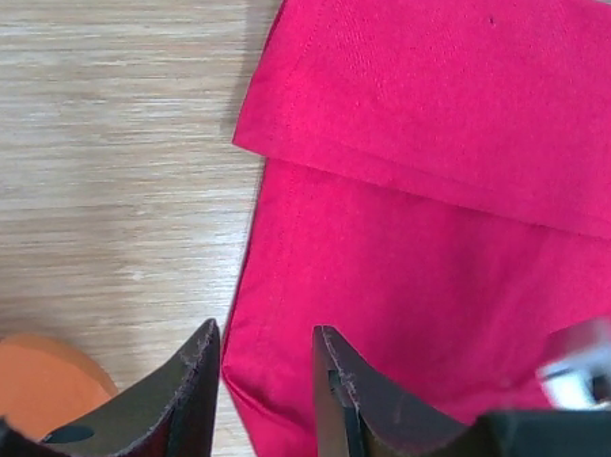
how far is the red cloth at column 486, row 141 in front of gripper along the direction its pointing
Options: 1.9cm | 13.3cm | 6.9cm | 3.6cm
13.3cm
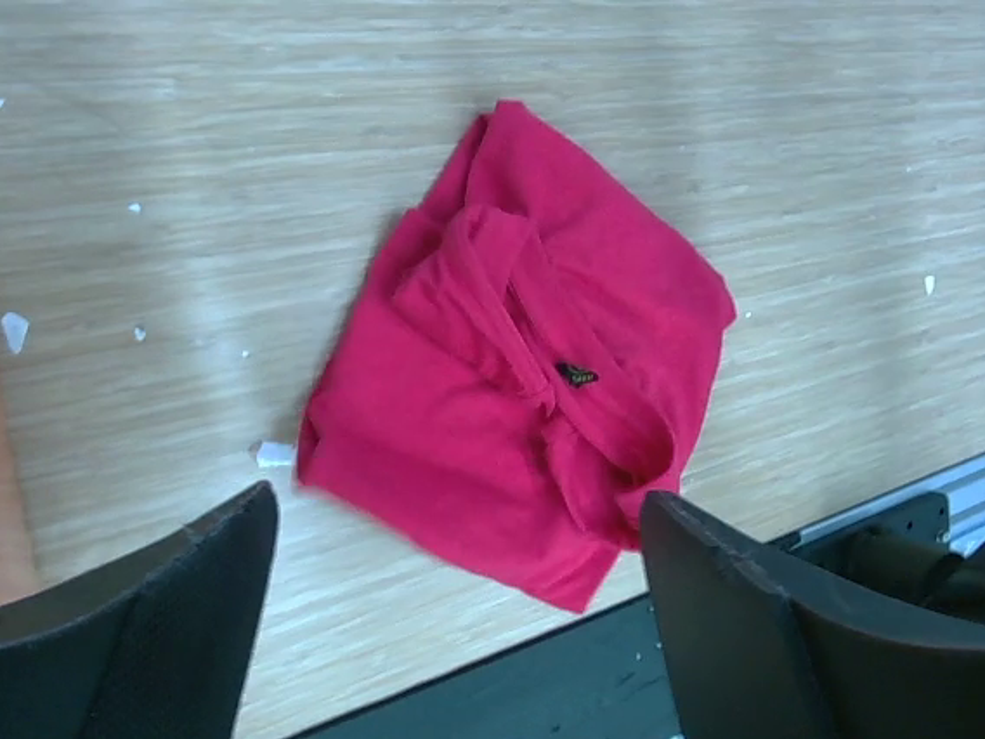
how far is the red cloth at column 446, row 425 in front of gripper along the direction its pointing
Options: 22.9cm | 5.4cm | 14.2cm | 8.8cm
14.2cm
